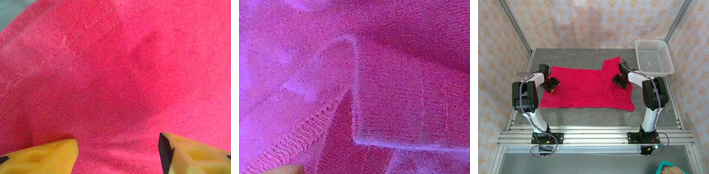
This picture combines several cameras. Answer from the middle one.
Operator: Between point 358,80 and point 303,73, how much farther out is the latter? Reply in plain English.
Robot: Point 303,73 is farther from the camera than point 358,80 by 2 cm.
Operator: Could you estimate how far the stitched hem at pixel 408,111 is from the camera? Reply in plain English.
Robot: In camera coordinates, the stitched hem at pixel 408,111 has a depth of 8 cm.
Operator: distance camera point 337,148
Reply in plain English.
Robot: In camera coordinates, point 337,148 has a depth of 9 cm.
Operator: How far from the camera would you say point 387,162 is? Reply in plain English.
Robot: Point 387,162 is at a depth of 9 cm.
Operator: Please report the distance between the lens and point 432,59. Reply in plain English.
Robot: Point 432,59 is at a depth of 9 cm.
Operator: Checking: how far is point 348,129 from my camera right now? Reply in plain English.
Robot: Judging by eye, point 348,129 is 9 cm from the camera.
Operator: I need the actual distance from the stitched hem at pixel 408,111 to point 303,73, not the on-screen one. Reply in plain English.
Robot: Measured point to point, the stitched hem at pixel 408,111 and point 303,73 are 4 cm apart.
